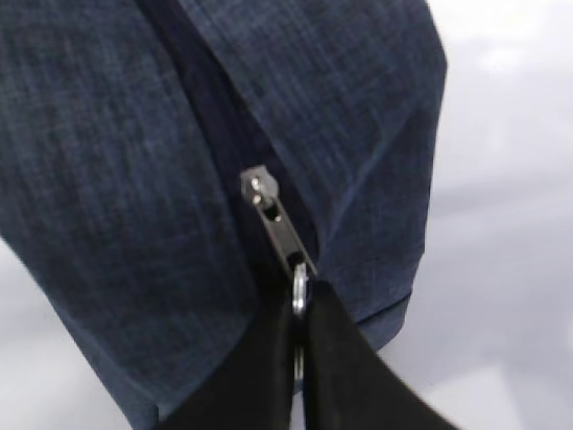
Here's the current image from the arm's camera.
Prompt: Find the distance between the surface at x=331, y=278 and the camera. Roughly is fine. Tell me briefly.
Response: Maybe 13 cm.

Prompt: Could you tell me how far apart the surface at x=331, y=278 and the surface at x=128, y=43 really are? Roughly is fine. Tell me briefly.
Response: The distance is about 7 cm.

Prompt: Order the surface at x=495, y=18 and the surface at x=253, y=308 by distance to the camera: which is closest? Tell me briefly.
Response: Pretty sure it's the surface at x=253, y=308.

